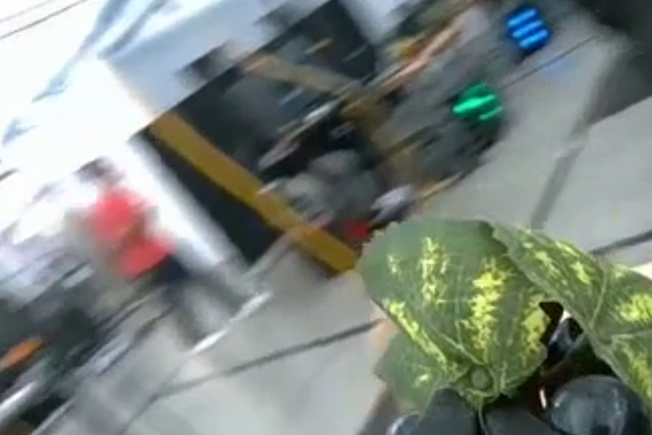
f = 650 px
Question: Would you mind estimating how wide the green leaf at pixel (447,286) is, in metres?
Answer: 0.021 m.

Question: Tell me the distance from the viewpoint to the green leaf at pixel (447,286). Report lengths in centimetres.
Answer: 10.2 cm.

